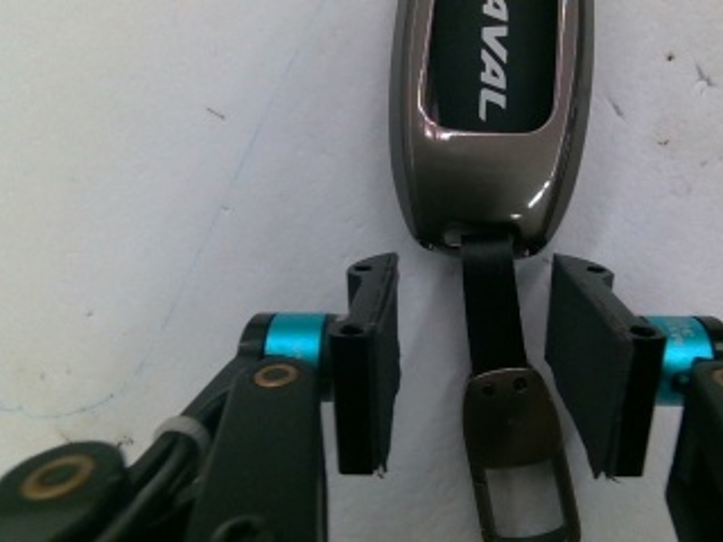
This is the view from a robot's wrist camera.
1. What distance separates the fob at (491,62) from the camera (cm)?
9.7 cm from the camera.
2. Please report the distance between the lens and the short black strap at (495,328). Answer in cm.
The depth is 8.9 cm.
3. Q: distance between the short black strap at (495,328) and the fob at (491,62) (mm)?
Close to 53 mm.
